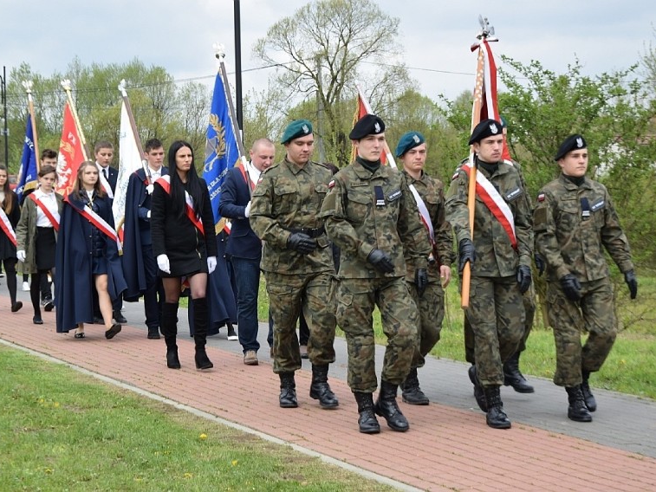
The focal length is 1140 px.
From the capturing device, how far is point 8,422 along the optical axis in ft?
25.9

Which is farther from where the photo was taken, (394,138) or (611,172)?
(394,138)

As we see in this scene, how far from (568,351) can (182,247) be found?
149 inches

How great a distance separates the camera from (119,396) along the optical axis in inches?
357

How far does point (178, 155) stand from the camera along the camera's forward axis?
10.4 meters

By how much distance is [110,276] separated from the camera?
43.3 feet

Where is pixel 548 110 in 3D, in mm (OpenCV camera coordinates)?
(3007, -1846, 15532)

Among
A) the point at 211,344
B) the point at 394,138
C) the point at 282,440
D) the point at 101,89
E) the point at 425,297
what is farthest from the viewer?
the point at 101,89

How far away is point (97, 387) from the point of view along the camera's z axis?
31.2ft

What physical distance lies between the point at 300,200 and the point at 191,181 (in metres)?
2.09

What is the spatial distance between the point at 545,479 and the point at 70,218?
26.5 feet

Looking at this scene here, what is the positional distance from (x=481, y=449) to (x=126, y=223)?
22.9 ft

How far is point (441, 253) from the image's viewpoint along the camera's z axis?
29.5 feet

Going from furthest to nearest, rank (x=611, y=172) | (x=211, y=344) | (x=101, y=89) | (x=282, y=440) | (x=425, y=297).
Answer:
(x=101, y=89) → (x=611, y=172) → (x=211, y=344) → (x=425, y=297) → (x=282, y=440)

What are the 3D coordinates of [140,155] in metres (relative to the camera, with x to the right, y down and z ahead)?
(-2.23, -1.08, 13.53)

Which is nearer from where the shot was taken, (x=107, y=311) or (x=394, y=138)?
(x=107, y=311)

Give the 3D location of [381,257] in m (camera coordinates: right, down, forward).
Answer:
(0.36, 0.08, 7.58)

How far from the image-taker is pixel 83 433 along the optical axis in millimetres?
7542

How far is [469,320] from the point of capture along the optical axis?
838cm

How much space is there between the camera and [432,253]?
9.07 m

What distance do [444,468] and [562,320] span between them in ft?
6.82

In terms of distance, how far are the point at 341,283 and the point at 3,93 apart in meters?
43.4
